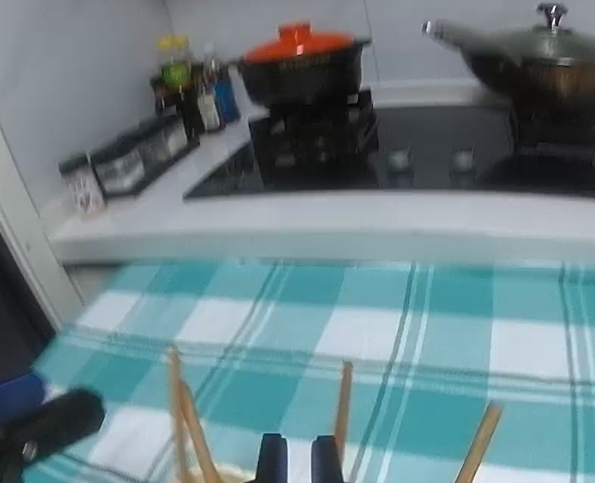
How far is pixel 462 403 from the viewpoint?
1.149 ft

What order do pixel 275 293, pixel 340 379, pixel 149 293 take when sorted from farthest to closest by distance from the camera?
pixel 149 293
pixel 275 293
pixel 340 379

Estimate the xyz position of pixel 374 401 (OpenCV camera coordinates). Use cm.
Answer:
(6.6, 13.5, 37.4)

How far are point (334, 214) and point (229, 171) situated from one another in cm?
26.2

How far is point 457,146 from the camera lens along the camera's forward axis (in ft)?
2.248

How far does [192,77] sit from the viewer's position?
3.250ft

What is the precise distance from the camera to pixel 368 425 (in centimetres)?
35.2

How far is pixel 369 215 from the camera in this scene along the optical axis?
1.800 feet

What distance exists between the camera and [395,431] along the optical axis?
13.46 inches

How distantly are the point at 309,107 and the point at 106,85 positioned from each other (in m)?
0.431

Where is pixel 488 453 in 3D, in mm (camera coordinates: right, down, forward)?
(147, 155, 304)

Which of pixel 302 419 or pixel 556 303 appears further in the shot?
pixel 556 303

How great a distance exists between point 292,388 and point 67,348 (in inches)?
12.67

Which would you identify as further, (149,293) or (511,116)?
(511,116)

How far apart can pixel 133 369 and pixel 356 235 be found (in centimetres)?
29.4

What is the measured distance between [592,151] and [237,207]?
52.8 centimetres

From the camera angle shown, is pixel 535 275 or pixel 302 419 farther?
pixel 535 275

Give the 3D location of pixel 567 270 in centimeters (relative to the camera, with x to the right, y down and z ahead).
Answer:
(29.4, 2.1, 44.6)

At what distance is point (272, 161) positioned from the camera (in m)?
0.755

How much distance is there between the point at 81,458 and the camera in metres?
0.376

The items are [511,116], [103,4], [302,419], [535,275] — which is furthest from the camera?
[103,4]

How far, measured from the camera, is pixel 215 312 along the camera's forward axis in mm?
533

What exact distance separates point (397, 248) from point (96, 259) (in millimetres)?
480
